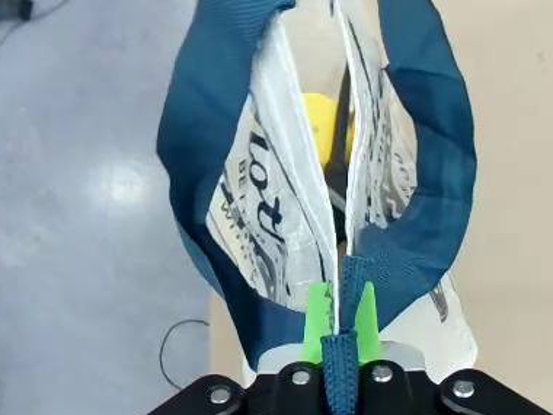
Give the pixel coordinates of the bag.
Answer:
(261,203)

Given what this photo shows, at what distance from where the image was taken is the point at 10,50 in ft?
5.11

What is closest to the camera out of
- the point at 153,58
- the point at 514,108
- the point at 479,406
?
the point at 479,406

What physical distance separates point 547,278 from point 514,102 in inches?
7.11

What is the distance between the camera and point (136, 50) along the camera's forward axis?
4.825ft

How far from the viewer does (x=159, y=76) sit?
1460mm

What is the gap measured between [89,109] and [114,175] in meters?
0.22

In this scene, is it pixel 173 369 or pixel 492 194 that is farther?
pixel 173 369

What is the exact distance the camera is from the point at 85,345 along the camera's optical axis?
1554mm

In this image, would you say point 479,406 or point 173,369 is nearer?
point 479,406

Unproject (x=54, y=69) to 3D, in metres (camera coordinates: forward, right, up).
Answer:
(1.527, -0.706, 0.426)

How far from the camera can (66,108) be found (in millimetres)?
1524

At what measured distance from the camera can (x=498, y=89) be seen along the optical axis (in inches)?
18.76

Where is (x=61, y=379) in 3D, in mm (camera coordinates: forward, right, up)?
(1582, -714, -561)

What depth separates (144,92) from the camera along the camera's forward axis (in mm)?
1471

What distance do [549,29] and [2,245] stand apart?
1676 millimetres

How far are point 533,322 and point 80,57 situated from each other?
4.787 ft

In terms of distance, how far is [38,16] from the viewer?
153.2cm
